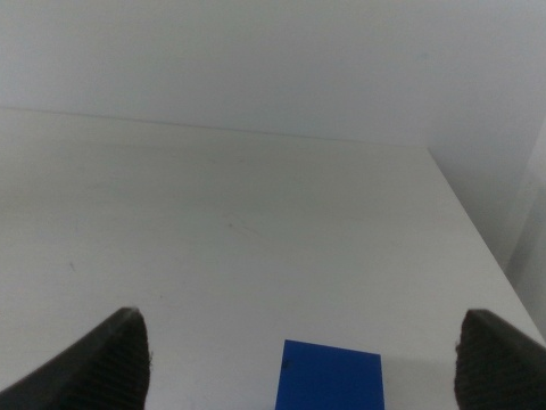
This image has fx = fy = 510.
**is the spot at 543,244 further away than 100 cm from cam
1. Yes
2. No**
2

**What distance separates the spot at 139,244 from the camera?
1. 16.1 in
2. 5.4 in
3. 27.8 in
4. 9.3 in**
1

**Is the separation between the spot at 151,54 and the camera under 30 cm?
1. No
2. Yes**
1

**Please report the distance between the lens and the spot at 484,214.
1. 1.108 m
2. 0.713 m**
2

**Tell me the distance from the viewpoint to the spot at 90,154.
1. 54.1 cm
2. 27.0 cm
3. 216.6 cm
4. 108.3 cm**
1

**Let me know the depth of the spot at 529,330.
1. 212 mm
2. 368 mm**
2

